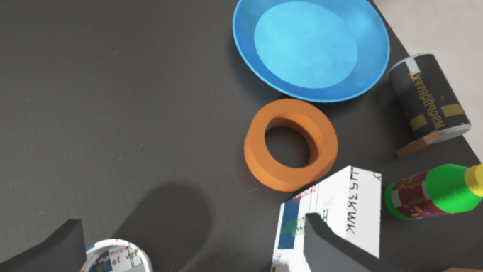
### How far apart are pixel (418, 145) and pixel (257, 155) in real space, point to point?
Around 8.6 inches.

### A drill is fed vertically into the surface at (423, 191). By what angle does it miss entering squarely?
Around 90°.

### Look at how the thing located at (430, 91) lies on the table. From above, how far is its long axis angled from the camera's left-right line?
Around 77°.

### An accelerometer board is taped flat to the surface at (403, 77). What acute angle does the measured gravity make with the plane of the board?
Around 21°.

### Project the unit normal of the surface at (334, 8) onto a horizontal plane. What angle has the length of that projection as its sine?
Around 31°.

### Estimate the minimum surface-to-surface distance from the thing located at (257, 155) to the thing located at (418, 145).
Around 4.3 inches.

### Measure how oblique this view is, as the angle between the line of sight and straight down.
Around 22°.

